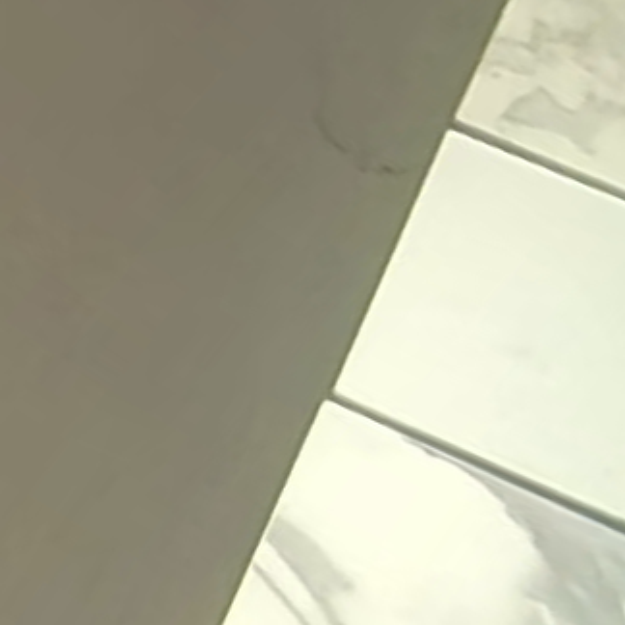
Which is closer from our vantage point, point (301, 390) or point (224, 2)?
point (301, 390)

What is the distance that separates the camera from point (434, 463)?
924mm

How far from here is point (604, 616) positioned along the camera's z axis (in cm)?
88.5

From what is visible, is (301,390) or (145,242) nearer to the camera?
(301,390)

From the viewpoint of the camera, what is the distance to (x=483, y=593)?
2.879 ft

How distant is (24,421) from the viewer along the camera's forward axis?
950mm

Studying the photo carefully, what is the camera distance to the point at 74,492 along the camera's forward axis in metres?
0.92

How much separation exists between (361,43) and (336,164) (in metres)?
0.24

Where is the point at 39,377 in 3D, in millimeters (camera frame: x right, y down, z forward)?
(-218, 52, 973)

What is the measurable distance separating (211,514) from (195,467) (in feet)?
0.14

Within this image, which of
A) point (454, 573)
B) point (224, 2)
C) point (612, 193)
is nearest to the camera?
point (454, 573)

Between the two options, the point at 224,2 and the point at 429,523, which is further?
the point at 224,2

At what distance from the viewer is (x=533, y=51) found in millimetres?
1120

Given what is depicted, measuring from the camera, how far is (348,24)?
1.23m

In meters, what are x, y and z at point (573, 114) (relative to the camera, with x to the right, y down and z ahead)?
(0.232, -0.176, 1.099)

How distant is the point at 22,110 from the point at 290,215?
0.38 m

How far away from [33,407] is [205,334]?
148 millimetres

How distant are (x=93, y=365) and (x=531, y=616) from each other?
384mm

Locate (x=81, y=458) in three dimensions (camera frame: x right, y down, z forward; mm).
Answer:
(-176, 111, 934)

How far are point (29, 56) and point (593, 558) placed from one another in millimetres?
766

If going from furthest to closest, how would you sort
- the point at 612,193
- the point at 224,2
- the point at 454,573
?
the point at 224,2, the point at 612,193, the point at 454,573

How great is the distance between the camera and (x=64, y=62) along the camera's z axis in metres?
1.27

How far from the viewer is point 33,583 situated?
2.850ft
